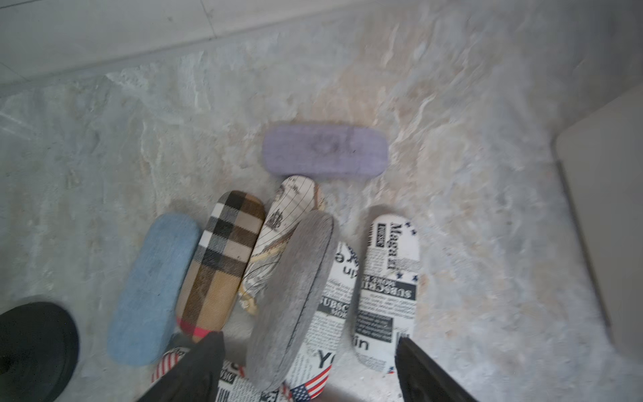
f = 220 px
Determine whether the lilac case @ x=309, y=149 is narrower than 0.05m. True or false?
false

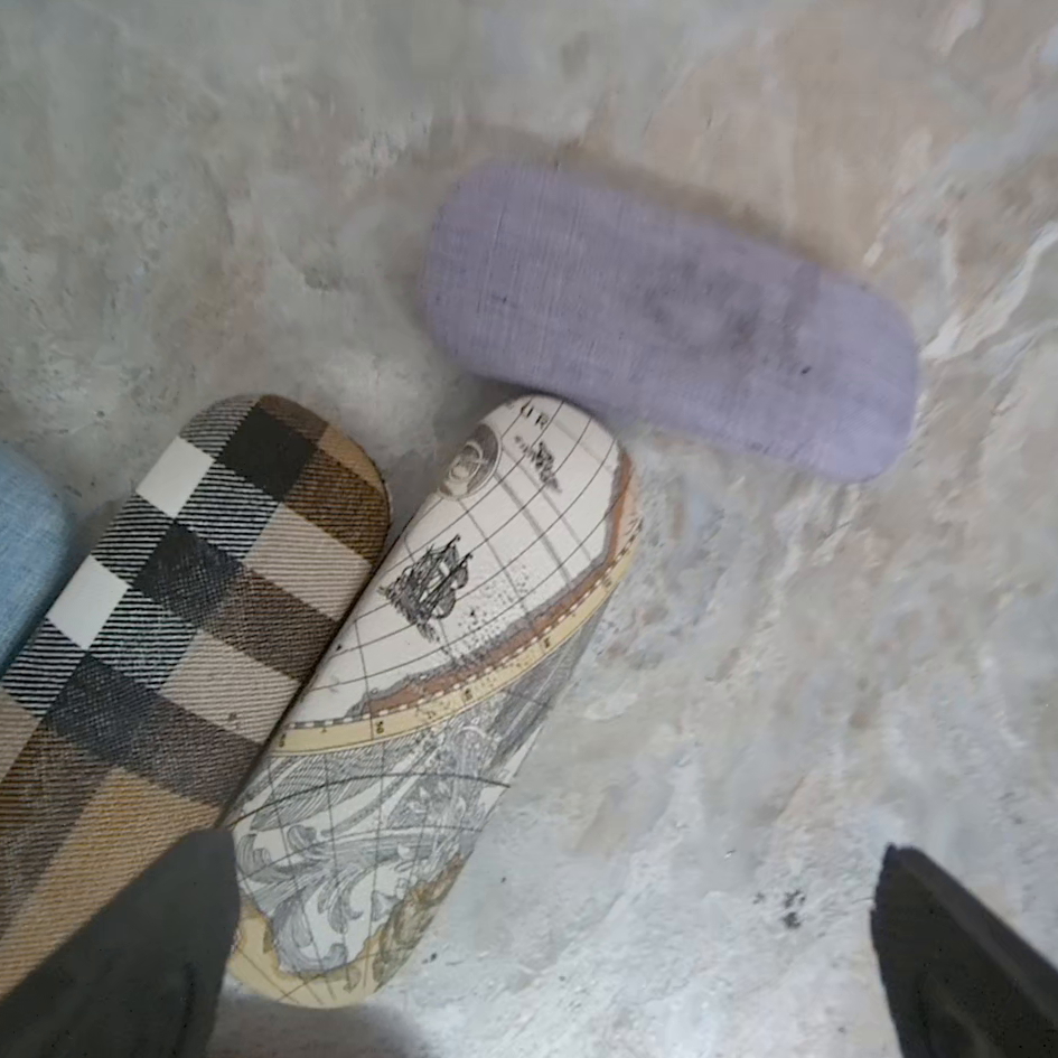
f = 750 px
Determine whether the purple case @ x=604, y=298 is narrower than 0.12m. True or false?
true

